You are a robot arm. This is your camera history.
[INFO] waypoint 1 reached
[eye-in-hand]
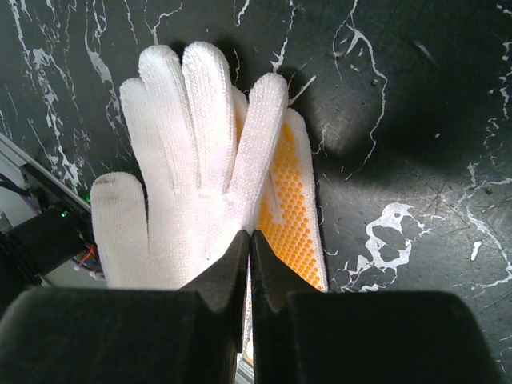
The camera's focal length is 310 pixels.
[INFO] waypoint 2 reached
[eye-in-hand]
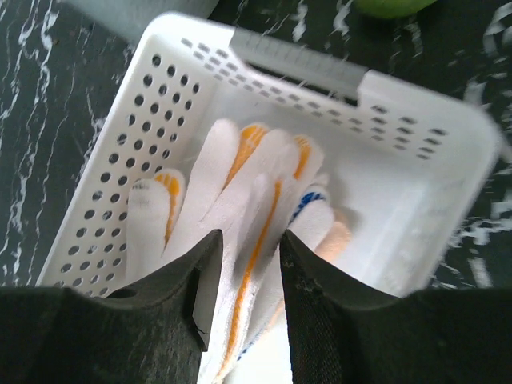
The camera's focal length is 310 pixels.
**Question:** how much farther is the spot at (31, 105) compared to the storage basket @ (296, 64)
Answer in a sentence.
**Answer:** The spot at (31, 105) is 20.9 cm farther back.

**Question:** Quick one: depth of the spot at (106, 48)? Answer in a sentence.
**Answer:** The spot at (106, 48) sits about 33.2 cm away.

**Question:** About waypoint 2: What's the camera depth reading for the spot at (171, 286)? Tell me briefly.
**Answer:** Looks like 7.9 cm.

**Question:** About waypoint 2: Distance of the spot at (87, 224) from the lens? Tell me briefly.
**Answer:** About 22.7 cm.

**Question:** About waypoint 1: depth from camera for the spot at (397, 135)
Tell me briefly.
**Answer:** Approximately 13.0 cm.

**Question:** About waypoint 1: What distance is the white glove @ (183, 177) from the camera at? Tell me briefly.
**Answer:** Around 18.0 cm.

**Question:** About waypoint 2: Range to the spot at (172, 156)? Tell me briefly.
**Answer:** 26.8 cm from the camera.

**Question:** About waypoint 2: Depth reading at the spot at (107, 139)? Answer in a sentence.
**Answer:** The depth is 21.0 cm.

